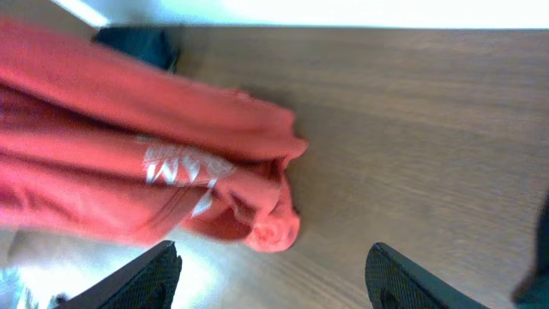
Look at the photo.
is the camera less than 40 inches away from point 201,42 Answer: Yes.
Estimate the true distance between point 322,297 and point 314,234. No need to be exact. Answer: Approximately 3 inches.
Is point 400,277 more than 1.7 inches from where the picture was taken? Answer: Yes.
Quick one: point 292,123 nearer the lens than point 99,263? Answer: Yes.
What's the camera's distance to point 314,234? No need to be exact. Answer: Approximately 16 inches.
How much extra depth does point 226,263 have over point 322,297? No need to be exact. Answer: Approximately 3 inches.
